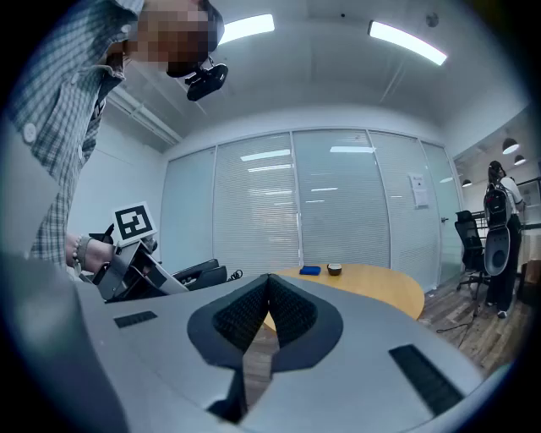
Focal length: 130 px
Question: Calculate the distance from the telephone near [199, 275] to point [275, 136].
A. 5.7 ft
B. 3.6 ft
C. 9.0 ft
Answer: A.

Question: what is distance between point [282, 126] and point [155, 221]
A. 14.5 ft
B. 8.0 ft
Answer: B.

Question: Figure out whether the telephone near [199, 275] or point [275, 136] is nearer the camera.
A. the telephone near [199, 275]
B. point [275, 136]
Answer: A.

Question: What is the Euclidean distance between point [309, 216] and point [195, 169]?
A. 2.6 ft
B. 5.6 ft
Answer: B.

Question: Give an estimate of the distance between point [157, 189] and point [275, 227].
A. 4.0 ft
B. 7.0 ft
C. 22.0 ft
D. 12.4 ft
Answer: B.

